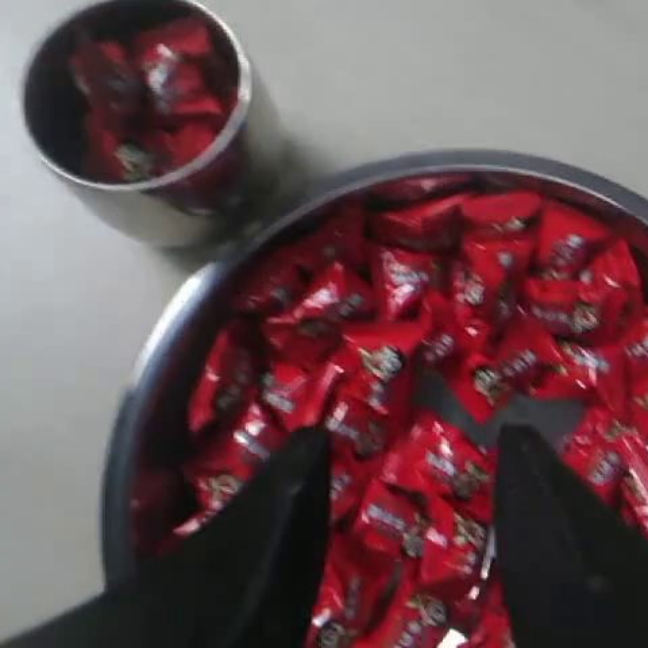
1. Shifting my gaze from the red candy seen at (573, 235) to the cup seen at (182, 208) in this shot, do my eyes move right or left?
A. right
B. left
B
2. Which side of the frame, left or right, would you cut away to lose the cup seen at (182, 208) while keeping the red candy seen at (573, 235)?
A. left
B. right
A
